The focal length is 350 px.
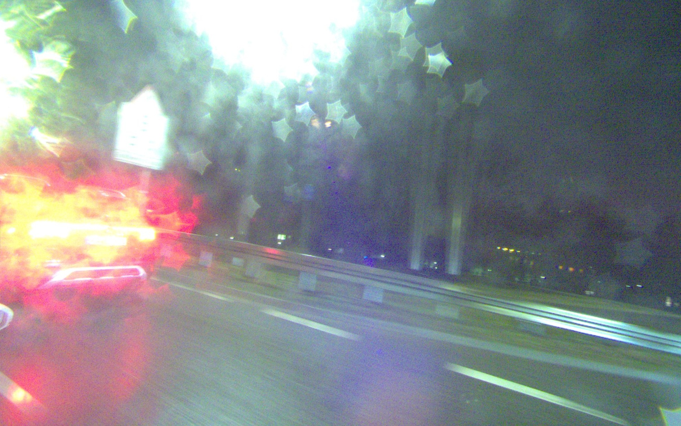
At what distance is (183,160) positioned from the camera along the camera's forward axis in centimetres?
1079

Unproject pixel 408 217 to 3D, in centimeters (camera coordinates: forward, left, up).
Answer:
(1887, -356, 28)

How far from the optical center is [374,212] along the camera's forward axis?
213 ft

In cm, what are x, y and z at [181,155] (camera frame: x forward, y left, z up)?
(1084, 498, 199)

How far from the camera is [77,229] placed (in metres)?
4.04

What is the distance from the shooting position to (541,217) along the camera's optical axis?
74769 millimetres

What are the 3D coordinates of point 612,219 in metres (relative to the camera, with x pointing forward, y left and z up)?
(61.55, -47.60, 0.51)

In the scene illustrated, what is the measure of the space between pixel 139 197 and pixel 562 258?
2302 inches

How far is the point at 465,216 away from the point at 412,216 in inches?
111

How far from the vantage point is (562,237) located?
179 ft

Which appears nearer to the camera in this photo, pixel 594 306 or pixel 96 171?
pixel 96 171

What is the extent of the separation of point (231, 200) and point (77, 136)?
1745 inches

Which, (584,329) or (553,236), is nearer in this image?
(584,329)

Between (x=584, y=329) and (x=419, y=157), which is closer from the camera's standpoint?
(x=584, y=329)

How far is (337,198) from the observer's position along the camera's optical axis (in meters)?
53.1

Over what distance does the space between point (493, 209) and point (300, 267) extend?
53.6 m

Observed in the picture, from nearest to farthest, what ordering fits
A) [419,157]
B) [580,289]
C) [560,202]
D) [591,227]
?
[419,157]
[591,227]
[580,289]
[560,202]

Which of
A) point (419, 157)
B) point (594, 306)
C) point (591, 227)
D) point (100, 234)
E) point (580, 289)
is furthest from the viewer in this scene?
point (580, 289)

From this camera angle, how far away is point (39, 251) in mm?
3795

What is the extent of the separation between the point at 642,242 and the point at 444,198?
55.1 meters

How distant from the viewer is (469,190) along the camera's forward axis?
60.0 feet

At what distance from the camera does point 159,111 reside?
12.3 metres

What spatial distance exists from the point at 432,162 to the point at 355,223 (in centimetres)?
3254
